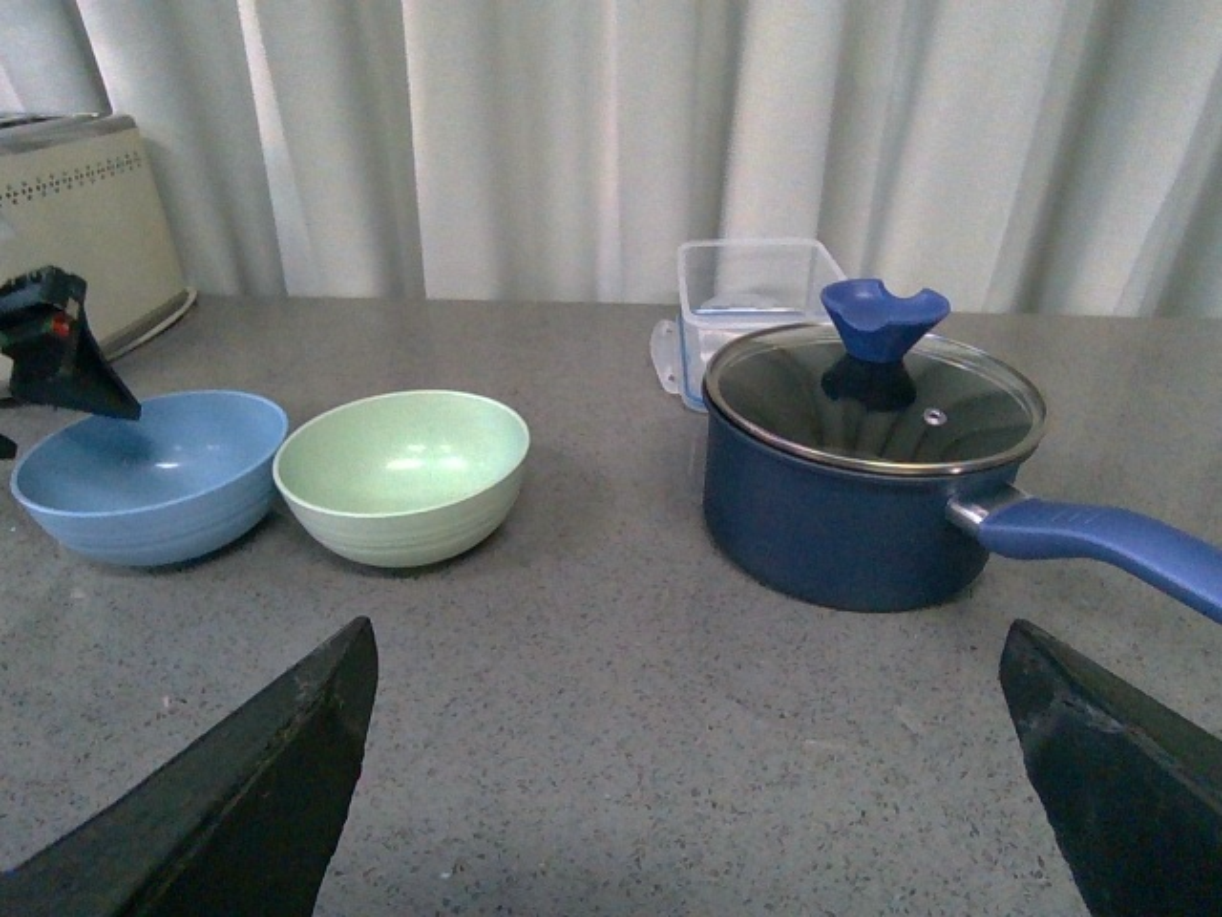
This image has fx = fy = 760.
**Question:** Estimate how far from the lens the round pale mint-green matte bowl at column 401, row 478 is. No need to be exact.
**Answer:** About 18in from the camera.

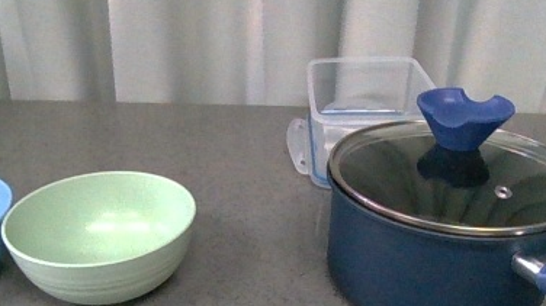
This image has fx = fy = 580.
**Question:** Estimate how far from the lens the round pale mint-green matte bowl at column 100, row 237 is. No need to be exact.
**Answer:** About 18in from the camera.

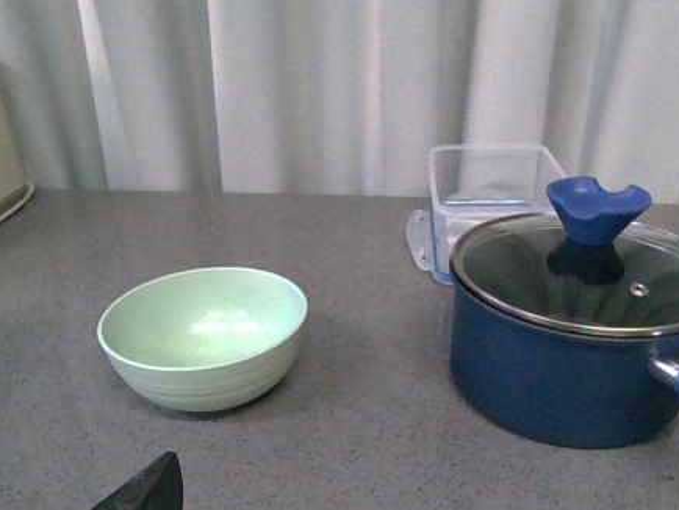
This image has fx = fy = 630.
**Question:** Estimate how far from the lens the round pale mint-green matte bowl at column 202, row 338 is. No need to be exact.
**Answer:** About 18in from the camera.

